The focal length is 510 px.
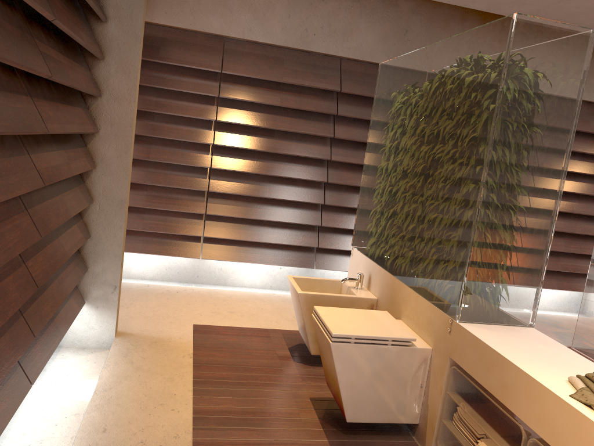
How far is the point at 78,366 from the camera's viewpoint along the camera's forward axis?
8.87ft

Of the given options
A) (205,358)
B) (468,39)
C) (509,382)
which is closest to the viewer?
(509,382)

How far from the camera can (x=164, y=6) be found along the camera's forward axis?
13.0ft

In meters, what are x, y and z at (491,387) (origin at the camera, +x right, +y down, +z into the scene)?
(0.68, 0.58, 1.81)

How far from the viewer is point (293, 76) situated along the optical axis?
165 inches

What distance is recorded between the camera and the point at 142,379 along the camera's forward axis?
8.24 ft

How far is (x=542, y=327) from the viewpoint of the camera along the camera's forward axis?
4.35m

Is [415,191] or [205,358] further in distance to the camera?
[205,358]

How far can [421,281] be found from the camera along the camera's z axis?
2411mm

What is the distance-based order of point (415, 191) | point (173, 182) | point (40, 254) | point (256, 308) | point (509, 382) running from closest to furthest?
point (509, 382)
point (40, 254)
point (415, 191)
point (256, 308)
point (173, 182)

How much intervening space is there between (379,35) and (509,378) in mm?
3330

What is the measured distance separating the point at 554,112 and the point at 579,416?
3.74ft

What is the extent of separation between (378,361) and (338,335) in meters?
0.22

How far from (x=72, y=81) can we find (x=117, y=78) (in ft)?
2.20

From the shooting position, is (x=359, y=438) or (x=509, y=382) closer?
(x=509, y=382)

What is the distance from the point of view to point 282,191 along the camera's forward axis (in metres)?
4.33

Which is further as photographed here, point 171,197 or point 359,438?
point 171,197

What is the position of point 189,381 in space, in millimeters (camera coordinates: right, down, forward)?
(-535, 786, 2559)

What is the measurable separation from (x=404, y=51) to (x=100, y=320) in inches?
126

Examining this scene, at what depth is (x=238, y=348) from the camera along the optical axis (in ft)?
9.94

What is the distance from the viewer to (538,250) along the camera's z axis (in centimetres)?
208

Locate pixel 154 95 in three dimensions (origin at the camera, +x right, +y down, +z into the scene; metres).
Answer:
(-1.12, -1.00, 4.04)

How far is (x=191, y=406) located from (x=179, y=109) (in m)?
2.47
